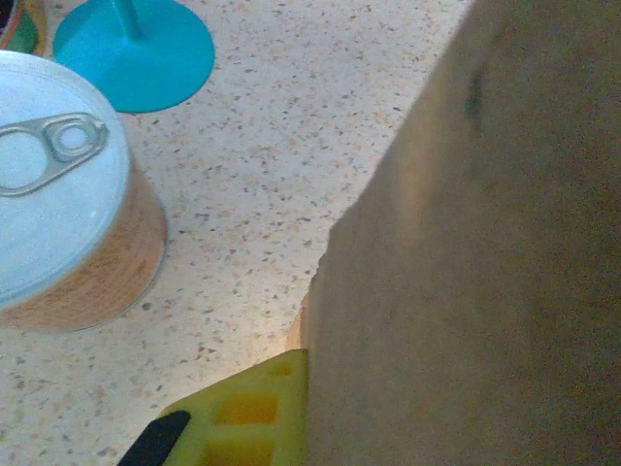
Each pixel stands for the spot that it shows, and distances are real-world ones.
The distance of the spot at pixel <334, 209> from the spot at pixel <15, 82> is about 12.4 centimetres.
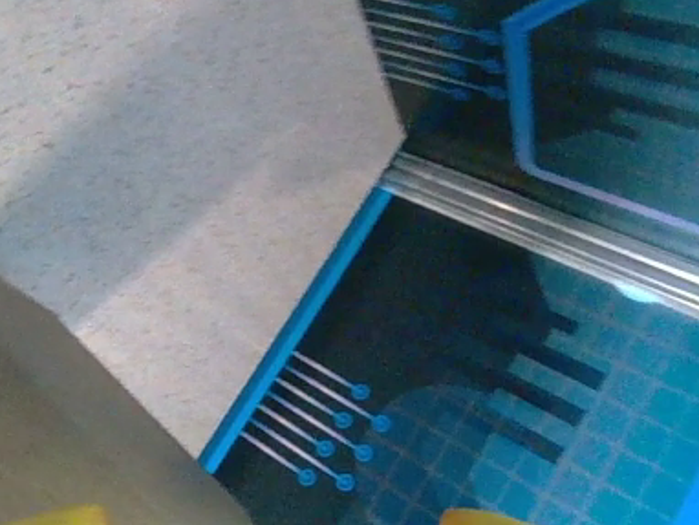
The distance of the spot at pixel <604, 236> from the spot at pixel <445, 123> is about 20.1 centimetres.
